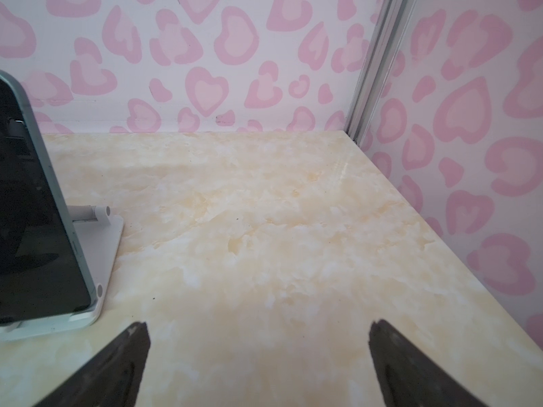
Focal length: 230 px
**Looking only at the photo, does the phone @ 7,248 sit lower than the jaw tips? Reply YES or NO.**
NO.

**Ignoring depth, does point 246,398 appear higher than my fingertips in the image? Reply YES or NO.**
NO.

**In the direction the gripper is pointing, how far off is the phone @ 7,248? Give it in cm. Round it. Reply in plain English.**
Looking down the gripper's axis, the fingertips are behind the phone @ 7,248 by 5 cm.

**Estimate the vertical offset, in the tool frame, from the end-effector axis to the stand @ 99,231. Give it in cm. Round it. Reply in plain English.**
The gripper's vertical error to the stand @ 99,231, expressed in its own frame, is 4 cm down.

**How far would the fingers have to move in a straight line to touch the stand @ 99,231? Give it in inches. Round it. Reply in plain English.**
The stand @ 99,231 lies roughly 8 in from the fingertips.

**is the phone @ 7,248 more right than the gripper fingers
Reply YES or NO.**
NO

